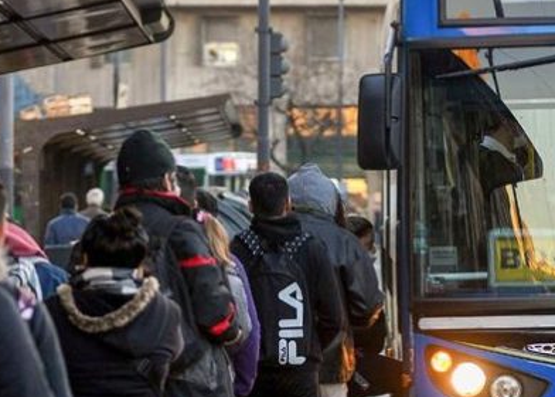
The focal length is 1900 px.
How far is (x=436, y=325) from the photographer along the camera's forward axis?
8839mm

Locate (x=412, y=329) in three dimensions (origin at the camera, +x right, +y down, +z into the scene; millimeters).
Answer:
(634, 614, 8916)

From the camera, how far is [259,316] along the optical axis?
340 inches

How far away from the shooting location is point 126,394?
19.7 ft

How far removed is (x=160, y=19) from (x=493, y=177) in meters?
5.02

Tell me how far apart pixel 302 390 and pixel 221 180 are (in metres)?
38.0

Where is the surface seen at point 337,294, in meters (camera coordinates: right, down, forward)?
(0.28, 0.44, 8.82)

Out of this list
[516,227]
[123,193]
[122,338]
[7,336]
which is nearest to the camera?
[7,336]

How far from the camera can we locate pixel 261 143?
23807mm

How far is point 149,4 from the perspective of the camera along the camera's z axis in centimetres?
1302

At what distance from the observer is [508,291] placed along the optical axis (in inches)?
346

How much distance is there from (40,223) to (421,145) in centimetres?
1468

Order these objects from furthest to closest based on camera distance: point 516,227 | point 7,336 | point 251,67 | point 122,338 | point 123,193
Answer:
1. point 251,67
2. point 516,227
3. point 123,193
4. point 122,338
5. point 7,336

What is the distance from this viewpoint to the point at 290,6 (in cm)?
6212

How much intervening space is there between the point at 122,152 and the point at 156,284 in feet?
3.65

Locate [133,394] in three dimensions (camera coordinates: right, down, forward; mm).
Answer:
(-456, 622, 6025)

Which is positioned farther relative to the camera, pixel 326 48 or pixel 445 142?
pixel 326 48

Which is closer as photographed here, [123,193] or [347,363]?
[123,193]

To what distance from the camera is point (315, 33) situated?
206ft

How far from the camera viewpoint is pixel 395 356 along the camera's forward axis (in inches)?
387

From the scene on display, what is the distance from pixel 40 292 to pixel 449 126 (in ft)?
9.77

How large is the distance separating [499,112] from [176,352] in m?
3.22
